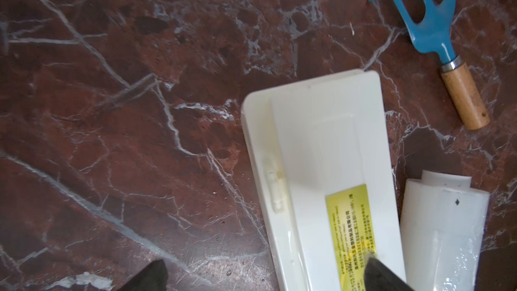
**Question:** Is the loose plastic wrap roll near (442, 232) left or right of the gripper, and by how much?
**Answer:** 17.5 cm to the right.

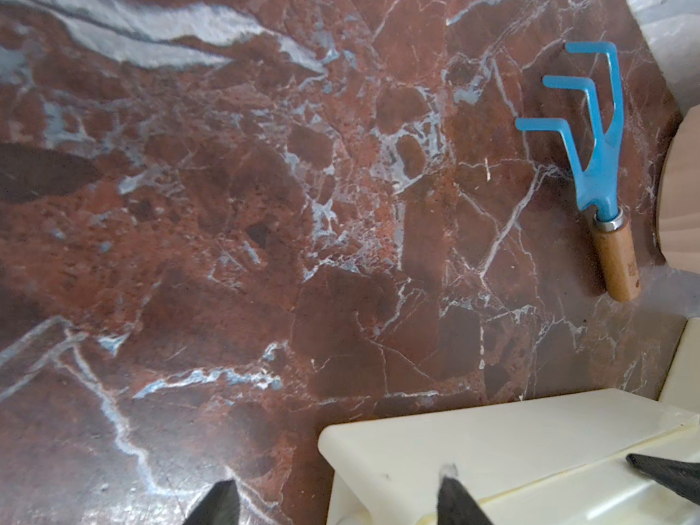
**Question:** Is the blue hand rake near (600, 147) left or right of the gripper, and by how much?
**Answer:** 16.8 cm to the right.

